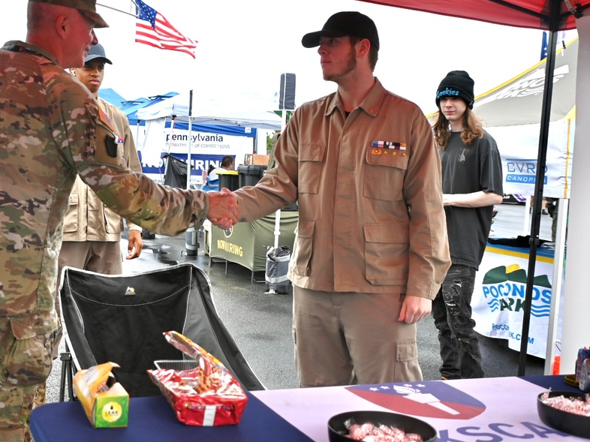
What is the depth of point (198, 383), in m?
1.68
